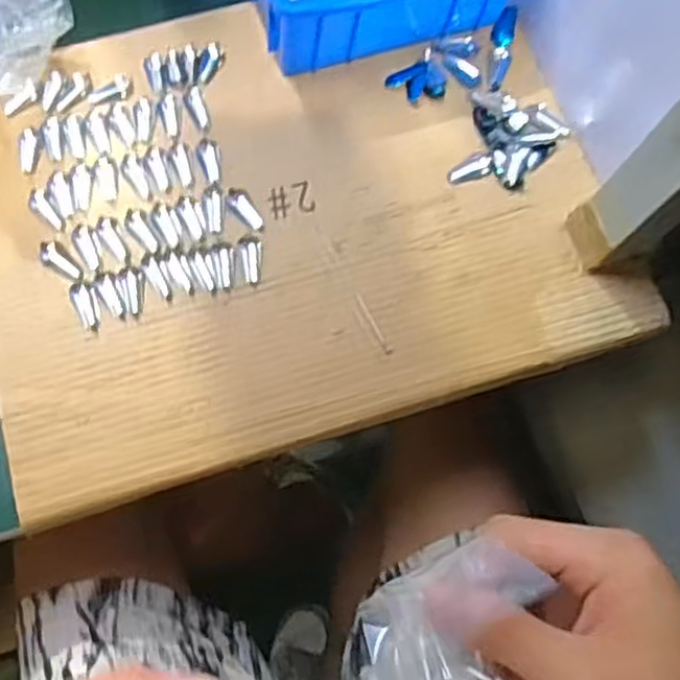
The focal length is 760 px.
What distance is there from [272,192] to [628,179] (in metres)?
0.237

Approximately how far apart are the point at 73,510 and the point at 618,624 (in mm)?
333

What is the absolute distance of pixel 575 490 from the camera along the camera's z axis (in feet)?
3.435

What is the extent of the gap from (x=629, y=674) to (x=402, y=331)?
0.303 meters

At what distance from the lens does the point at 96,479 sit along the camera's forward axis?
1.571ft

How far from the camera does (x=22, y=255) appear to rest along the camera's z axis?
20.32 inches

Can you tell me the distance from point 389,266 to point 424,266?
0.026 meters

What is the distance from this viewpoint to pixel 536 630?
0.273 m

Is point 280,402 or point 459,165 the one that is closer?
point 280,402

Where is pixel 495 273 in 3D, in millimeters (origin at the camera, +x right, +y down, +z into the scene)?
(110, -48, 561)

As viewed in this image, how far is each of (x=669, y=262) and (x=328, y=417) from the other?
513mm

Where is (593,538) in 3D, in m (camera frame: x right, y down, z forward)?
(0.089, 0.071, 0.284)

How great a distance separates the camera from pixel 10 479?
0.470 metres

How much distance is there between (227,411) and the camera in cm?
50.7

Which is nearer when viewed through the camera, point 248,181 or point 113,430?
point 113,430

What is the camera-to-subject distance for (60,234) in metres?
0.523

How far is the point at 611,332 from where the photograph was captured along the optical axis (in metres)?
0.557

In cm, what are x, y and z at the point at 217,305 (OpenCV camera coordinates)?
(-8.7, -2.5, 52.8)

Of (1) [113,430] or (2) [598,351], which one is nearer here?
(1) [113,430]

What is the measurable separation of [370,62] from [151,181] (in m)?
0.201

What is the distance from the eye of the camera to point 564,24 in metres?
0.577
